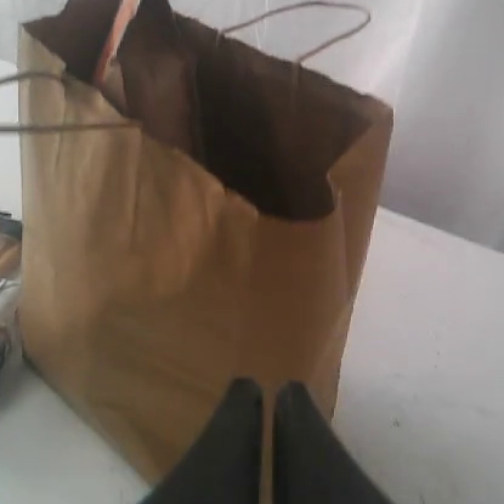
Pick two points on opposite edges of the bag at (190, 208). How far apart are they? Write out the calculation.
Physical span ≈ 28.5 cm
Edges: (136, 468), (227, 39)
Apparent span = √((227 − 136)² + (468 − 39)²) = 439 px
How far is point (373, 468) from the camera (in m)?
0.431
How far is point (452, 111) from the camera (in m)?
0.726
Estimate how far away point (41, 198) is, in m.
0.351
